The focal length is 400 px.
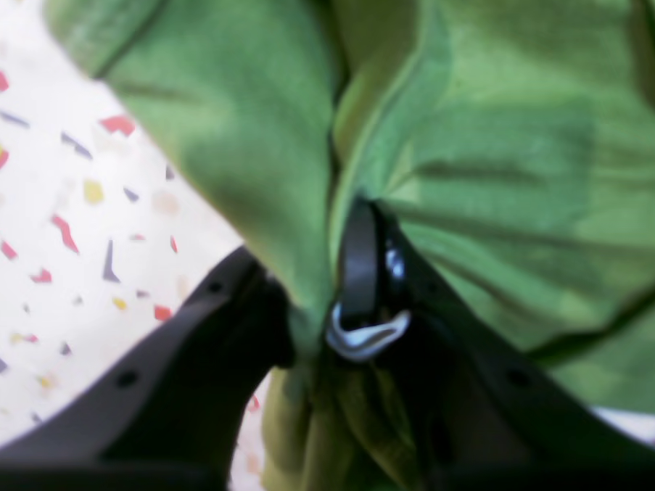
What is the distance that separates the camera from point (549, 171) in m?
0.136

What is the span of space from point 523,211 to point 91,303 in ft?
0.671

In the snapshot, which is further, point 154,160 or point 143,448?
point 154,160

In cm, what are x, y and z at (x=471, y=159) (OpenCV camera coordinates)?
(4.9, -2.9, 13.5)

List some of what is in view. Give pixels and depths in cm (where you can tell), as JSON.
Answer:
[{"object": "t-shirt", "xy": [510, 165], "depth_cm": 13.6}, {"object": "small white tag", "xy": [364, 336]}]

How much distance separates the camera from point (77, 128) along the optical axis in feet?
0.558

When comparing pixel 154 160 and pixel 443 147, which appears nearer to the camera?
pixel 443 147

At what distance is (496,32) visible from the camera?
12.5cm

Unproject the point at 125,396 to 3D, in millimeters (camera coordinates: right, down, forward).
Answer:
(-31, 23, 60)

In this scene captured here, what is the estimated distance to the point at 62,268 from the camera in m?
0.196

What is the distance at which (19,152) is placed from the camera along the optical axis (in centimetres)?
17.8

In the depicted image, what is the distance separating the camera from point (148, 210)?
0.178 m

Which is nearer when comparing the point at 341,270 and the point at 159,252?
the point at 341,270

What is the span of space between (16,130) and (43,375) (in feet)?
0.447

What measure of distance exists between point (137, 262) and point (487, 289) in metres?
0.156

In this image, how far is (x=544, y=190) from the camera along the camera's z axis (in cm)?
13.7

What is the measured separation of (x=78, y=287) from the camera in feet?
0.653

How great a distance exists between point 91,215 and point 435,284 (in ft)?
0.542
